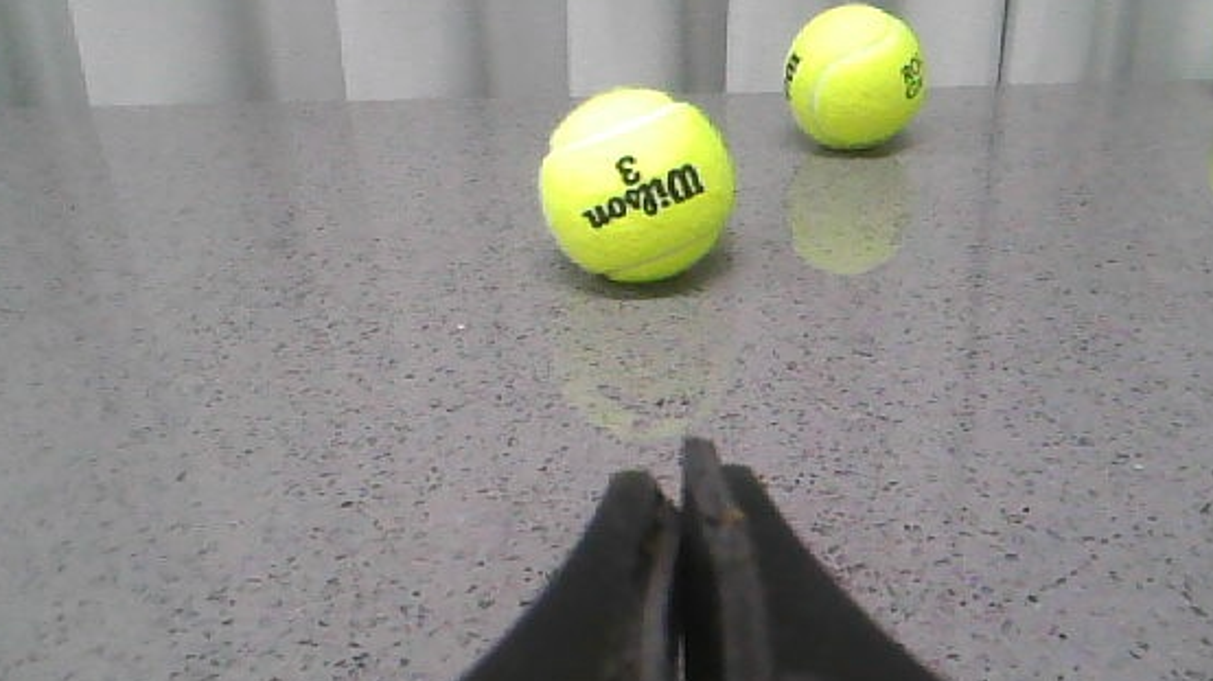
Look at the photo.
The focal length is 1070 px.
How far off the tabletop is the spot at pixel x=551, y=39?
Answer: 36 millimetres.
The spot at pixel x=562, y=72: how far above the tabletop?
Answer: 16 millimetres.
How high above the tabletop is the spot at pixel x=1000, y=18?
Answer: 38 millimetres.
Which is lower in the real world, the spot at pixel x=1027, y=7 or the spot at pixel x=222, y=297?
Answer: The spot at pixel x=222, y=297.
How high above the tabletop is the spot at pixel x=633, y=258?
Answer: 17 millimetres.
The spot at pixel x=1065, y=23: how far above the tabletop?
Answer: 33 millimetres.
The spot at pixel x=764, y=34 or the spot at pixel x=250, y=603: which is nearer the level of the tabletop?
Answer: The spot at pixel x=250, y=603.
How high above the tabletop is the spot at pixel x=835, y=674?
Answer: 103 millimetres.
